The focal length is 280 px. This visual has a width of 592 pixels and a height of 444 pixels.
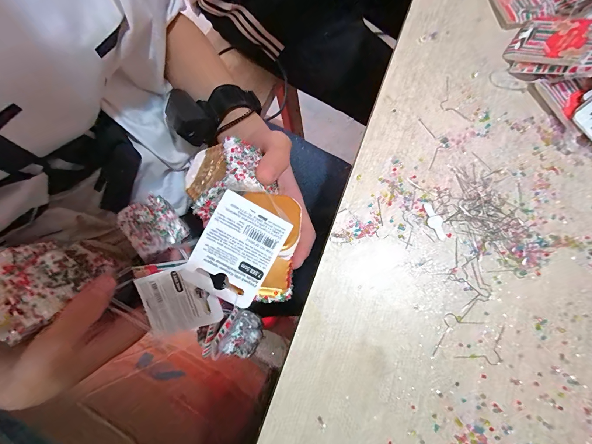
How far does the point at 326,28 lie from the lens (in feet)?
1.434

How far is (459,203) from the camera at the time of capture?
0.724 ft

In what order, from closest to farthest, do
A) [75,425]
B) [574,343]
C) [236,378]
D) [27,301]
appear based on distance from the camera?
[27,301], [574,343], [75,425], [236,378]

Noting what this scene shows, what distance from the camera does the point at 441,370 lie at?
0.195m

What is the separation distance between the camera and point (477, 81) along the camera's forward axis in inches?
9.67

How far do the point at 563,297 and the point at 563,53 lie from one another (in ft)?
0.635

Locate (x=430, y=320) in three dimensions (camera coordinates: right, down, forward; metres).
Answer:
(0.098, 0.071, 0.203)

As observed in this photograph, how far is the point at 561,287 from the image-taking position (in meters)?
0.209

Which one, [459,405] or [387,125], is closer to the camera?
[459,405]

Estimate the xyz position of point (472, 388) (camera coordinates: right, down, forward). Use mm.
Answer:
(122, 115, 193)

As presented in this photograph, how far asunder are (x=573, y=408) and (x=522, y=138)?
0.202m

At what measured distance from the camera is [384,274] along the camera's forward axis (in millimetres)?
208

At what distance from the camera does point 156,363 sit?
18.37 inches

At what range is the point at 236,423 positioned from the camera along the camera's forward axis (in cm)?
45.7

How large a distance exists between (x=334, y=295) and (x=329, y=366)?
0.158ft

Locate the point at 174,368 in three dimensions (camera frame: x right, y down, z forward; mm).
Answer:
(-211, 254, 486)

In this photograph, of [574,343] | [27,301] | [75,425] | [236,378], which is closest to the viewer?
[27,301]

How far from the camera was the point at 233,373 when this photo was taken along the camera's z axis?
23.59 inches

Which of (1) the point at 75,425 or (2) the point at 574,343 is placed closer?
(2) the point at 574,343

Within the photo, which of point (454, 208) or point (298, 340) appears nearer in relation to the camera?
point (298, 340)

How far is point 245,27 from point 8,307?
487 mm

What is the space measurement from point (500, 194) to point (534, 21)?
164 mm

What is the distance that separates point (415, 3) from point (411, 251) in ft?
0.759
